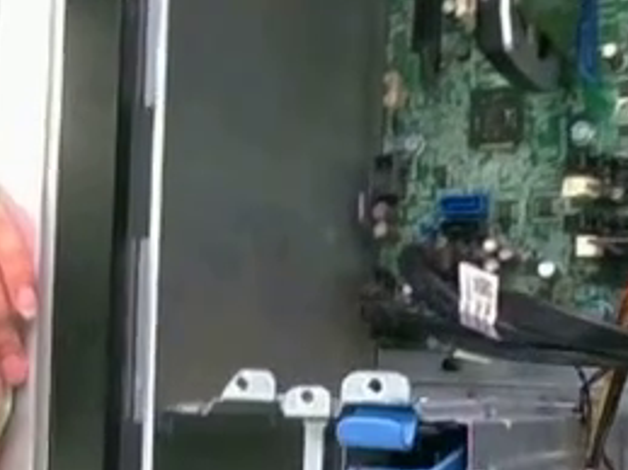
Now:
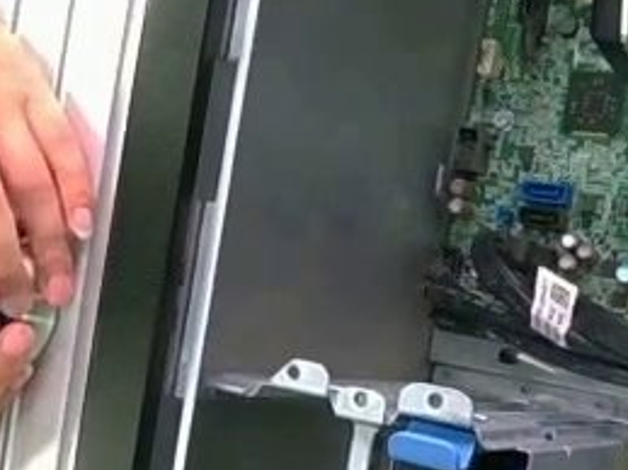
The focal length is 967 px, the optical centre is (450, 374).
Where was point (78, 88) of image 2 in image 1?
[7, 178]
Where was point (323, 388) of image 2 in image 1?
[271, 394]
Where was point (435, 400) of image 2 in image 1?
[374, 386]
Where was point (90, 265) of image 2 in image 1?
[40, 342]
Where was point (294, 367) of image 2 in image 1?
[241, 378]
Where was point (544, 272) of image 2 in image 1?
[465, 267]
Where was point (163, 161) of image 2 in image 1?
[95, 205]
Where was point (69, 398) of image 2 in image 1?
out of view
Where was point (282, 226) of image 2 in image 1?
[215, 257]
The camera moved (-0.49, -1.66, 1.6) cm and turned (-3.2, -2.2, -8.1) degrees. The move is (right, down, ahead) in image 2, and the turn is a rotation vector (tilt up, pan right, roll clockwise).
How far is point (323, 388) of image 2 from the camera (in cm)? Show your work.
Same point in image 1: (271, 394)
Lens distortion: small
Without the rotation = (271, 394) rotated by (3.2, 2.2, 8.1) degrees = (312, 318)
Shift in y = 318 - 388 = -70 px
Pixels from centre = 318 - 374 = -56 px
Depth = (focal length * move down - pixels from centre * move ahead) / shift = (967 * (-1.66) - (-56) * 1.6) / (-70) = (-1605.22 - (-89.6)) / (-70) = -1515.62 / (-70) = 21.7 cm
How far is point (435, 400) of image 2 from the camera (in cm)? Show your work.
Same point in image 1: (374, 386)
Lens distortion: small
Without the rotation = (374, 386) rotated by (3.2, 2.2, 8.1) degrees = (414, 324)
Shift in y = 324 - 400 = -76 px
Pixels from centre = 324 - 374 = -50 px
Depth = (focal length * move down - pixels from centre * move ahead) / shift = (967 * (-1.66) - (-50) * 1.6) / (-76) = (-1605.22 - (-80)) / (-76) = -1525.22 / (-76) = 20.1 cm
